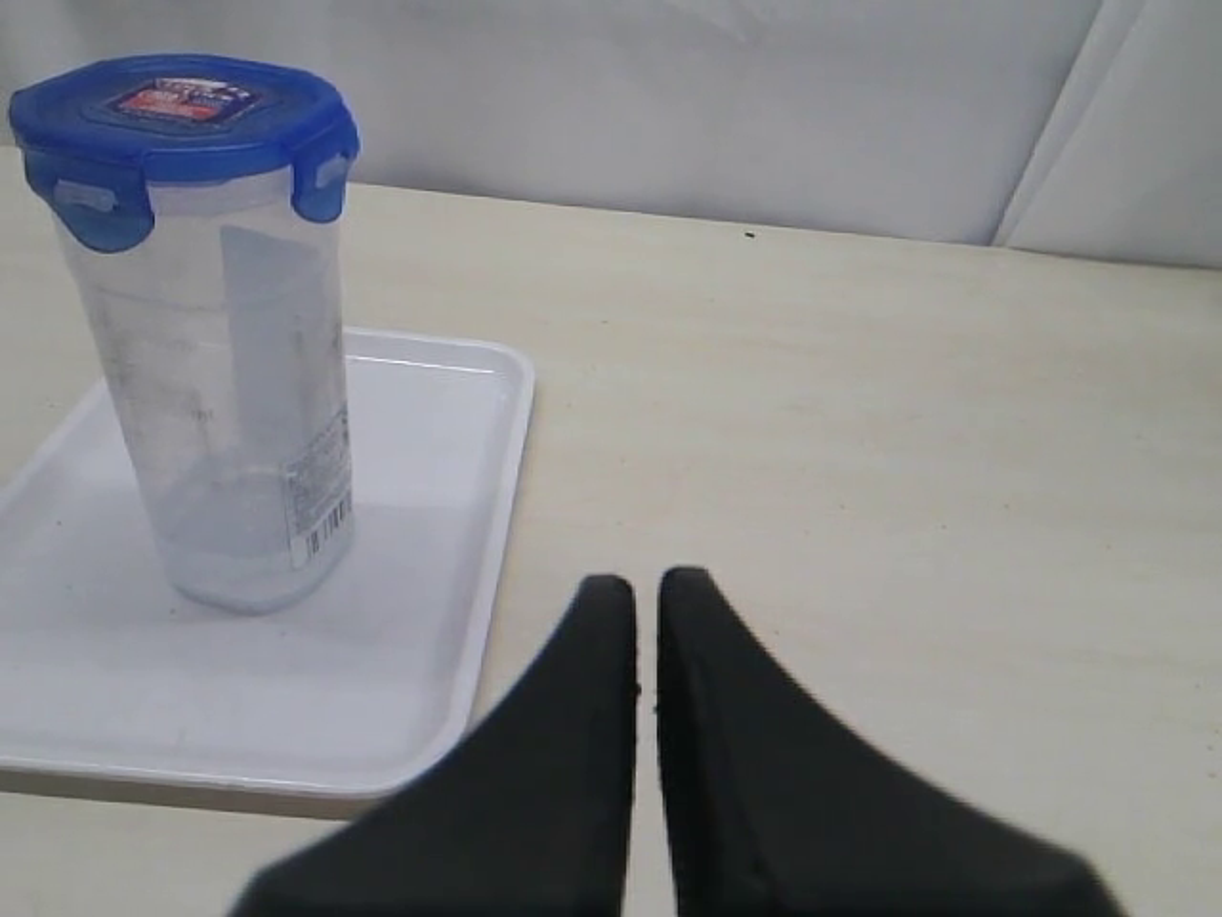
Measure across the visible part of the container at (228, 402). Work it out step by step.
Real size ≈ 18.5 cm
Edges: (156, 56), (337, 562)
Size in the image = √((337 − 156)² + (562 − 56)²) = 537 px
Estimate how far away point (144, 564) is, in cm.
36.3
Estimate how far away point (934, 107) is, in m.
0.620
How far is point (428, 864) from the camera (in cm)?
5.5
